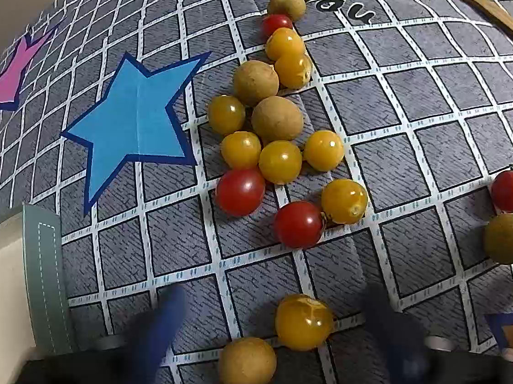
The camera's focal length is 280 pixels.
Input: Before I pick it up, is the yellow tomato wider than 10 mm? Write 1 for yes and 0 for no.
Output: 1
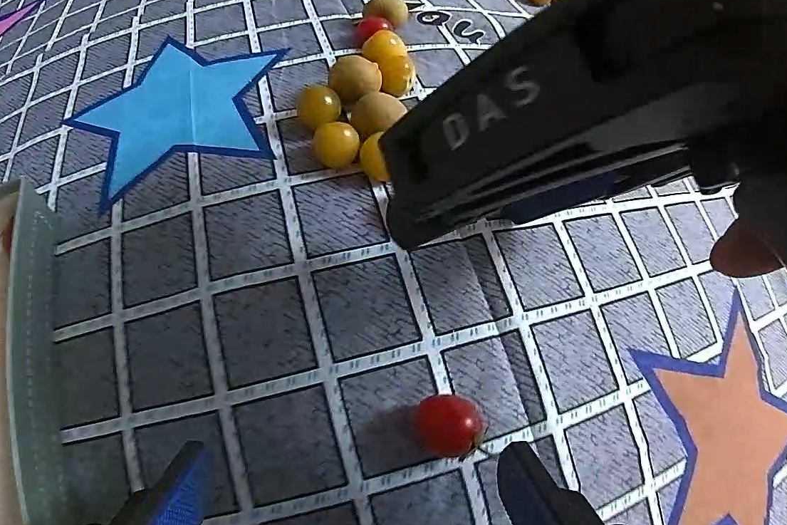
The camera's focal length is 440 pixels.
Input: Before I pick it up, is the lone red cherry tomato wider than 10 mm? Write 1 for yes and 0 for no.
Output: 1
